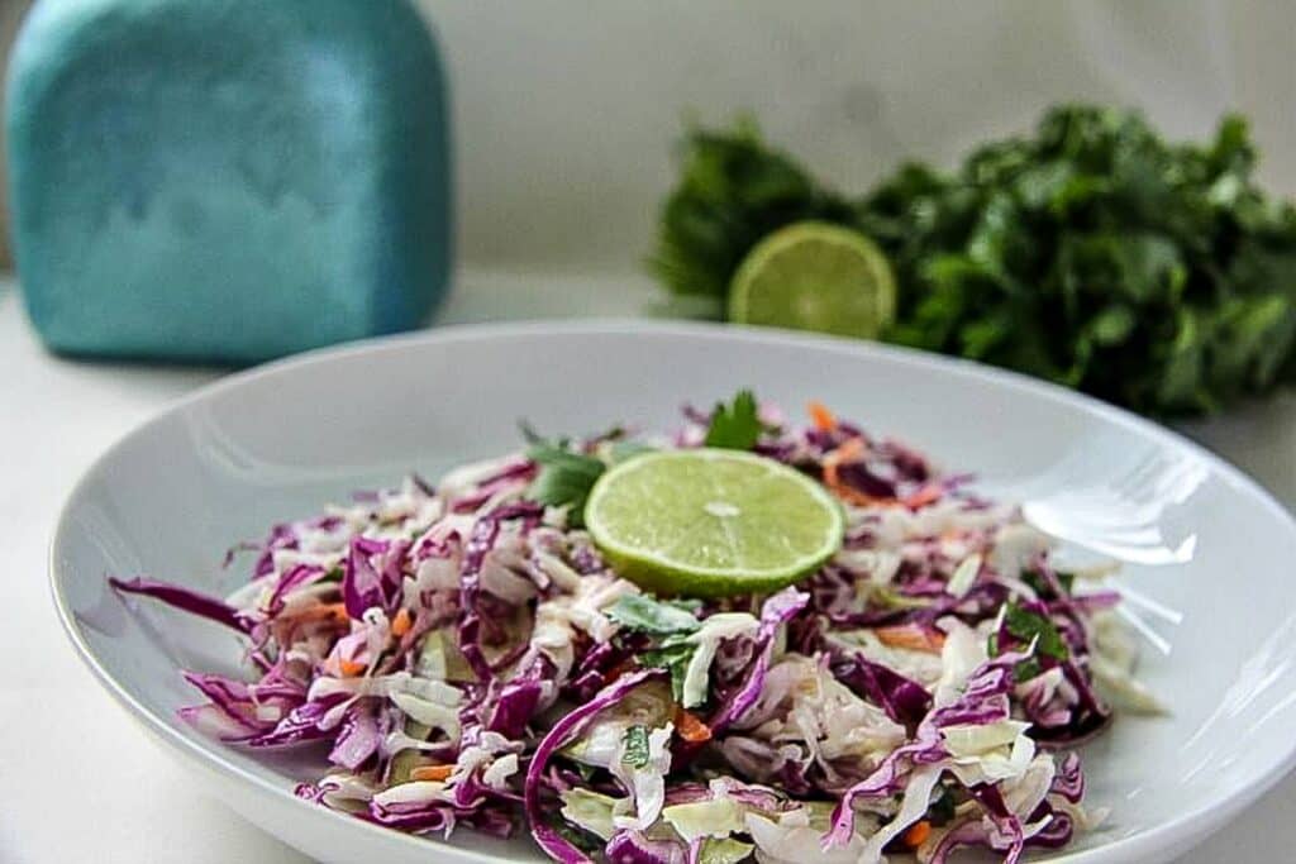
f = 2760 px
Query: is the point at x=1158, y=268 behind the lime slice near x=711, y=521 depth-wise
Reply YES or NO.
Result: YES.
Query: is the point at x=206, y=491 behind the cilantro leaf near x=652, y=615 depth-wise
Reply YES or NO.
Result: YES.
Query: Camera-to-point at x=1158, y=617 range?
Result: 0.570 m.
